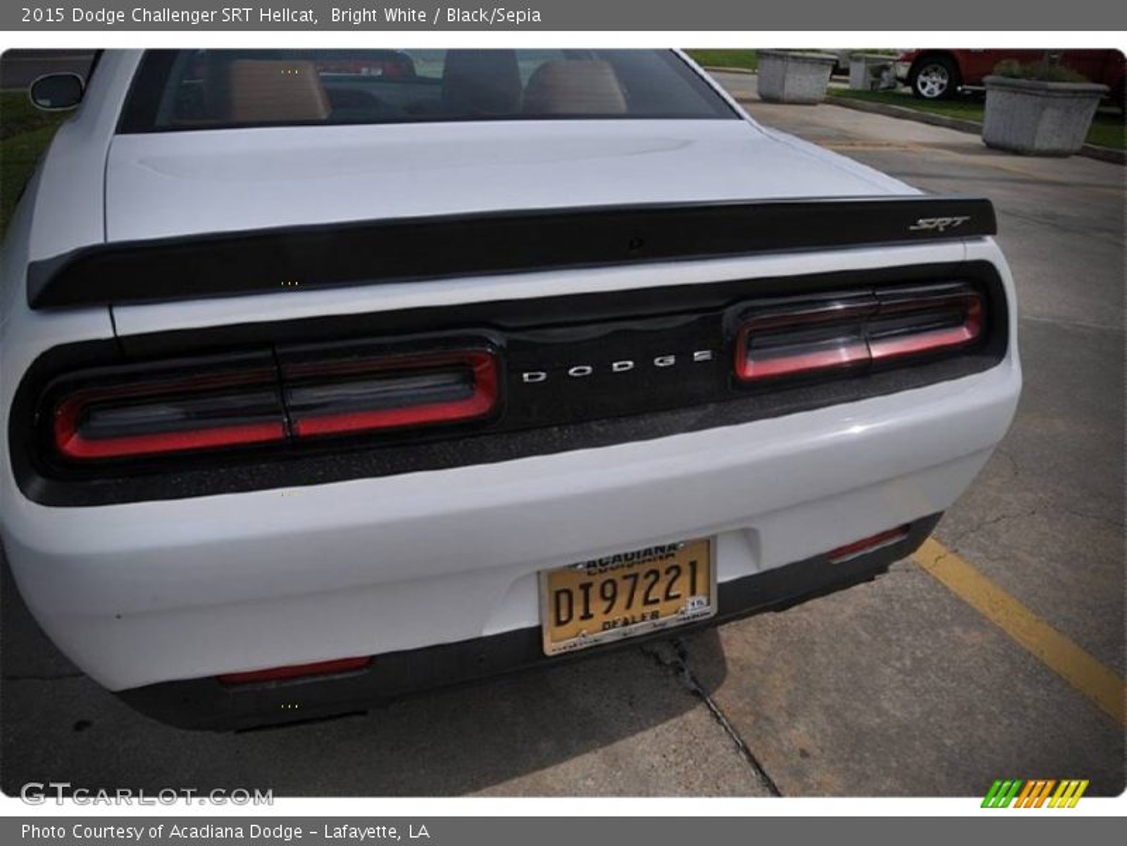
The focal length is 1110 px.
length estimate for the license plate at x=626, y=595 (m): 0.3
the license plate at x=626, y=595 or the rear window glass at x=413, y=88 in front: license plate
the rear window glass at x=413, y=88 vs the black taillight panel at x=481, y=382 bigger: black taillight panel
